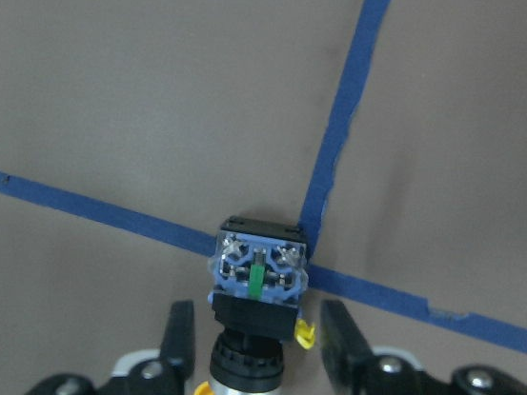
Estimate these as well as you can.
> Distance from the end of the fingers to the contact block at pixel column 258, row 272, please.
21 mm
